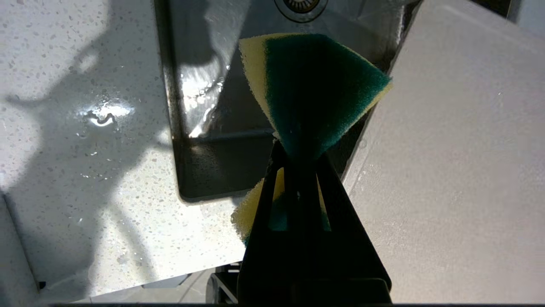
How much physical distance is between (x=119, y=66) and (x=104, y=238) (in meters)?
0.186

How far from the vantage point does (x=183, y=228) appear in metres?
0.335

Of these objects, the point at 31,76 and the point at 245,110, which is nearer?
the point at 31,76

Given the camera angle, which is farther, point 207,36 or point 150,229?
point 207,36

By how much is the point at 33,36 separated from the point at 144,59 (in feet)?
0.292

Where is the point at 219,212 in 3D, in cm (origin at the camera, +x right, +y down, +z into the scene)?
(-6.6, 6.8, 34.5)

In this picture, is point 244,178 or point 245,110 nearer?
point 244,178

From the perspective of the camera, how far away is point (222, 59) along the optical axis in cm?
50.8

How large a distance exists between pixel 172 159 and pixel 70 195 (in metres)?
0.107

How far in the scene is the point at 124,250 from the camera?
1.044 feet

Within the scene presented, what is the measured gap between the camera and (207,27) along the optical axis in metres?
0.485

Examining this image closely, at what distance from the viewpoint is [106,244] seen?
30.9cm

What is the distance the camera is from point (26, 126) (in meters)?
0.255

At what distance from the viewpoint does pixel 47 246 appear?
0.290m

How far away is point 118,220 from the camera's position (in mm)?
305

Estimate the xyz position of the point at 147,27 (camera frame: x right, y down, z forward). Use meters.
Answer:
(-0.119, -0.124, 0.260)

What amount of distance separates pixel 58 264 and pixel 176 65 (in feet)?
1.101
